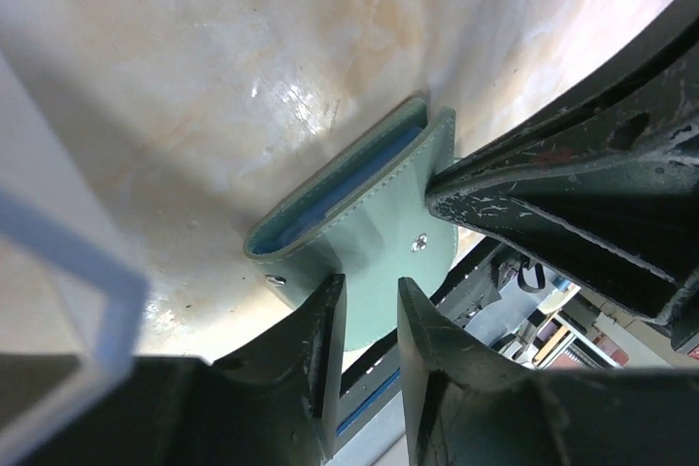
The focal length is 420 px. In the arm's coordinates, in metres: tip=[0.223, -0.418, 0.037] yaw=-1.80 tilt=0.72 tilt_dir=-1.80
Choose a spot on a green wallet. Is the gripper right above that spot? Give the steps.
Green wallet: pixel (350, 227)
Where the gripper would land: (354, 274)
Offset right in the picture ≈ 0.000 m
Offset up in the picture ≈ 0.025 m
Picture right, in the arm's axes = (cos(yaw), sin(yaw)) = (cos(-1.80), sin(-1.80)) = (-0.227, -0.974)
Picture up, in the arm's axes = (-sin(yaw), cos(yaw)) = (0.974, -0.227)
Move = offset right × picture right + offset up × picture up = 0.000 × (-0.227, -0.974) + 0.025 × (0.974, -0.227) = (0.024, -0.006) m
New position = tip + move = (0.223, -0.418) + (0.024, -0.006) = (0.247, -0.424) m
Length of the move = √(0.024² + (-0.006)²) = 0.025 m
Lined up (within 0.02 m)? 0.025 ≥ 0.02, so no
